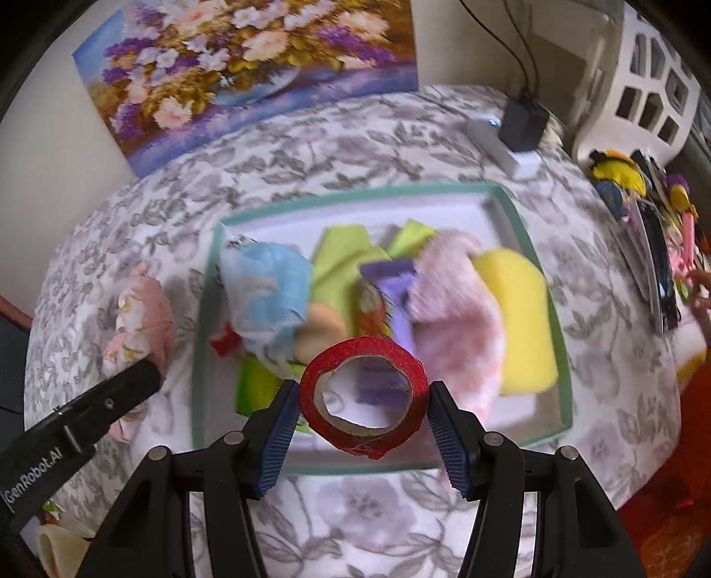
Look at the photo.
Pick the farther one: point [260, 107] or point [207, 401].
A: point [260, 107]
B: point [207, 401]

A

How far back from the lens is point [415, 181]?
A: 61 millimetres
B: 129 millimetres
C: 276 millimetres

C

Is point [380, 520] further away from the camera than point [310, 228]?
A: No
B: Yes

A

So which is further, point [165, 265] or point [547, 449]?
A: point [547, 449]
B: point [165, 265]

B

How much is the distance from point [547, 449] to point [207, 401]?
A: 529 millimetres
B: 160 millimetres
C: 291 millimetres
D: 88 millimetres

C

